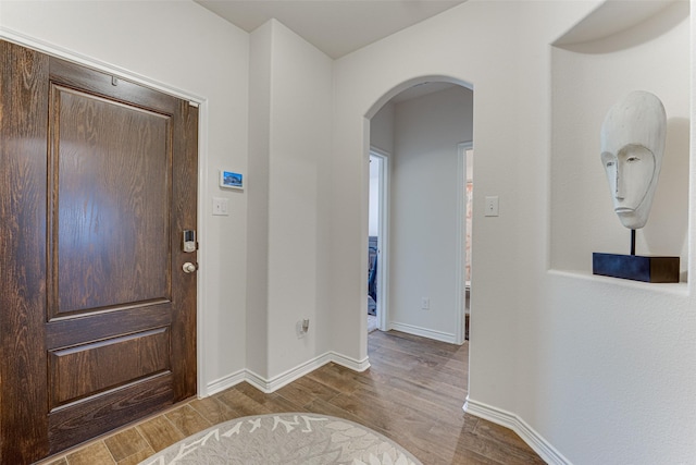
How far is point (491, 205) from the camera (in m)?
1.729
